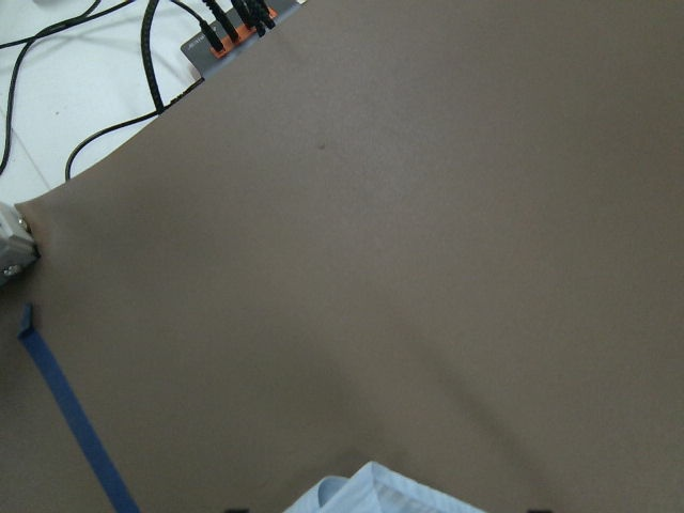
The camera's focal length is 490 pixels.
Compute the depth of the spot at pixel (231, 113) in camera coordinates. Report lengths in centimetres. about 28.2 centimetres
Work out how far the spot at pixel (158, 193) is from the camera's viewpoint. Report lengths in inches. about 10.8 inches
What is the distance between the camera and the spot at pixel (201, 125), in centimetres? about 28.2 centimetres
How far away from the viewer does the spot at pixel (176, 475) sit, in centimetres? about 23.7 centimetres
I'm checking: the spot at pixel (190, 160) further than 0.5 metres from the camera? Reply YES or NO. NO
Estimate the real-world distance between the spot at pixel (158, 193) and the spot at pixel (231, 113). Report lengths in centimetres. about 6.1 centimetres
